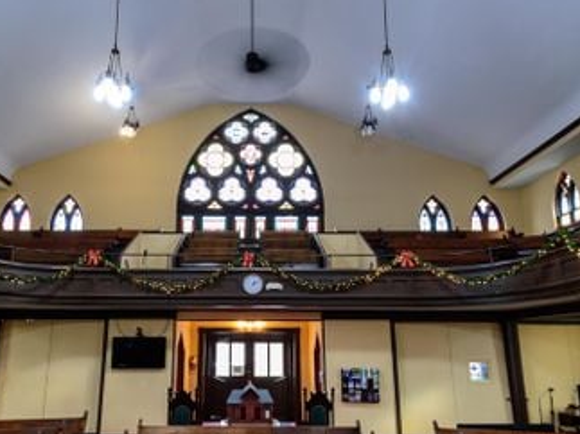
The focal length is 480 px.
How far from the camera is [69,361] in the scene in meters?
8.89

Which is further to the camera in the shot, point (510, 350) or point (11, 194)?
point (11, 194)

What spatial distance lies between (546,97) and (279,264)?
6229 mm

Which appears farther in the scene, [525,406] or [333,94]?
[333,94]

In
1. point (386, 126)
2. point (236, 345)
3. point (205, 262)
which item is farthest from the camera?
point (386, 126)

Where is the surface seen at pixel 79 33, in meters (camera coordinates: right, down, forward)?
(-3.97, -3.40, 8.84)

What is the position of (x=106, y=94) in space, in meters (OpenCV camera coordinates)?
(-2.39, -1.56, 6.07)

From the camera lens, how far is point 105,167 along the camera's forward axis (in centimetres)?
1270

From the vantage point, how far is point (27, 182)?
1227 centimetres

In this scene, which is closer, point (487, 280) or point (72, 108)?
point (487, 280)

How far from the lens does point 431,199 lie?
1321cm

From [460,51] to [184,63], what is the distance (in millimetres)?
5906

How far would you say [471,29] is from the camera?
29.4 ft

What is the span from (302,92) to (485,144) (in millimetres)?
4724

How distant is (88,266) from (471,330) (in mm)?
7483

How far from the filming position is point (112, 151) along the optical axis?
12815mm

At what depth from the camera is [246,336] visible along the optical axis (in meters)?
10.7

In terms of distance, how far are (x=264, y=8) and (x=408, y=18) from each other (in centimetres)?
288

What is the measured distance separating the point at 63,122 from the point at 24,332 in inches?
201

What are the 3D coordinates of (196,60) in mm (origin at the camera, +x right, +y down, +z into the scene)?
(-2216, -3556, 11066)

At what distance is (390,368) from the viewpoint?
9.38 m

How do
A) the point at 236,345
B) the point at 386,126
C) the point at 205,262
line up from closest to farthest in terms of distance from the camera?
the point at 205,262 < the point at 236,345 < the point at 386,126

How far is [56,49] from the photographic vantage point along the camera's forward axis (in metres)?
8.92
